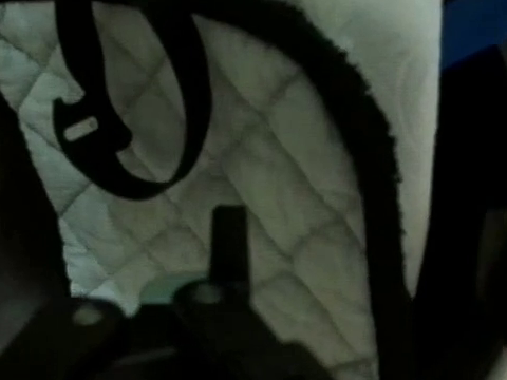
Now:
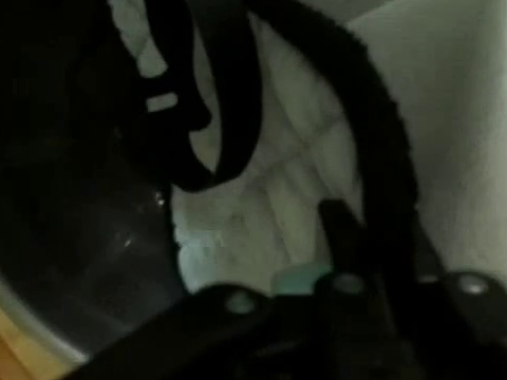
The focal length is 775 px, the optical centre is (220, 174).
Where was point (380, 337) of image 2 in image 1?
on the gripper
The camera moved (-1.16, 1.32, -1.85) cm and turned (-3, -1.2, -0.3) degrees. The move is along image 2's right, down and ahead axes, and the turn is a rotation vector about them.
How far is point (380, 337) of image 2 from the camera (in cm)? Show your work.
In image 1: it moves with the camera, so can't triangulate
Depth ~ 10.6 cm
